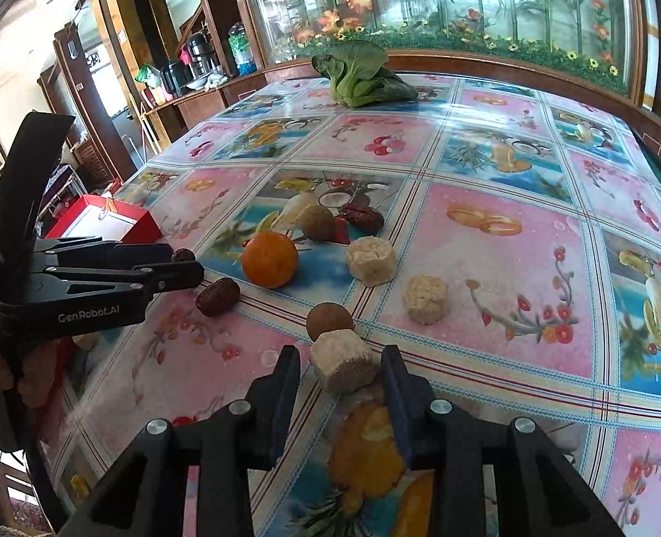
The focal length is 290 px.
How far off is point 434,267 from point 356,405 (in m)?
0.084

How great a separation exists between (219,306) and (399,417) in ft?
0.377

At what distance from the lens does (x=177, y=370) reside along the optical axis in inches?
5.40

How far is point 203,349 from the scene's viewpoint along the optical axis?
0.471ft

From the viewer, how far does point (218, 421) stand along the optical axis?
6.7 centimetres

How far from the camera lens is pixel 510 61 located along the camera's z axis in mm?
699

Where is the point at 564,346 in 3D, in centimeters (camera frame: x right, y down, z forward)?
(11.5, 3.7, 10.1)

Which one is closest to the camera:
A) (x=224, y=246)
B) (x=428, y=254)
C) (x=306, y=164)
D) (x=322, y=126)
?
(x=428, y=254)

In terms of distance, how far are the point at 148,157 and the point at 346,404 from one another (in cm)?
242.9

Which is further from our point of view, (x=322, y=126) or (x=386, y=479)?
(x=322, y=126)

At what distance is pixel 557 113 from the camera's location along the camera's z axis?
10.54 inches

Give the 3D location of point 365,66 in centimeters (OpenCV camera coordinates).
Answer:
(4.3, -26.2, 30.2)

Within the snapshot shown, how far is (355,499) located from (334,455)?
21mm

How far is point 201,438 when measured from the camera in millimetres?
64

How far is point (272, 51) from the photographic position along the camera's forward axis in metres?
1.105

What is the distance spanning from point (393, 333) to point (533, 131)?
12.16 inches

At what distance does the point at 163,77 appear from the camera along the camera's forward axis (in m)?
1.179

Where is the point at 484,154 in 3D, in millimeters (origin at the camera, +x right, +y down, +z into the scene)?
(138, -105, 218)

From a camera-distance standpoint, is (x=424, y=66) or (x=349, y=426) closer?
(x=349, y=426)

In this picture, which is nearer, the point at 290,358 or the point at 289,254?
the point at 290,358

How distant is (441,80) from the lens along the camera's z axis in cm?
37.4

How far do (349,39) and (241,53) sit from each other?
21.29 inches

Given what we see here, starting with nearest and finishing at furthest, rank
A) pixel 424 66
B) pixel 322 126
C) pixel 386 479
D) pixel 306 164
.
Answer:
pixel 386 479 < pixel 306 164 < pixel 322 126 < pixel 424 66
